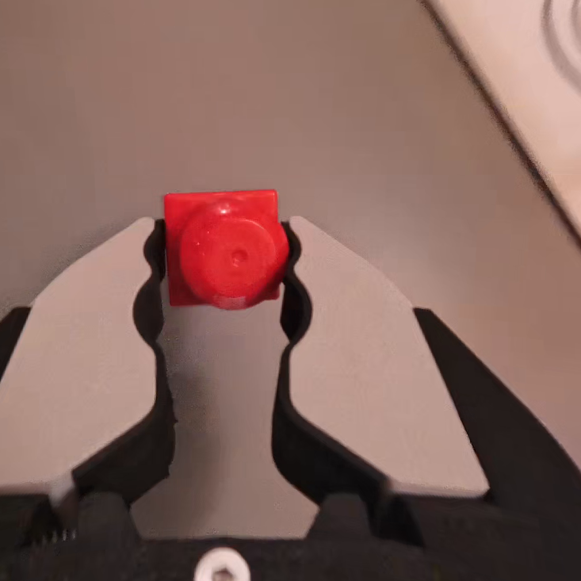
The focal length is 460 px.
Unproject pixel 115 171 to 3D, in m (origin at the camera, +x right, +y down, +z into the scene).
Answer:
(-0.083, -0.056, 0.200)

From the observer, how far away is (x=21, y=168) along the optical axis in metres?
0.190

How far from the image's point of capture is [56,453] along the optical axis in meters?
0.064

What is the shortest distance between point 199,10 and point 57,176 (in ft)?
0.360

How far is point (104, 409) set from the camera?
0.070 m

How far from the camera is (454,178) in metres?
0.239

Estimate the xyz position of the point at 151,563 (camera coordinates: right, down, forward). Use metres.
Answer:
(-0.016, 0.030, 0.052)

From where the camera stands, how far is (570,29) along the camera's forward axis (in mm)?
253

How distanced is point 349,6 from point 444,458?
9.32 inches

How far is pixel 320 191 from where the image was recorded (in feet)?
0.729

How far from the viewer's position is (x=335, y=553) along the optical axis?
0.182 ft

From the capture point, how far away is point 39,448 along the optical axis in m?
0.064

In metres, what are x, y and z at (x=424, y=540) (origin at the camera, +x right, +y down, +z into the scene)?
(0.015, 0.030, 0.063)

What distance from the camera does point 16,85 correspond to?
192 mm
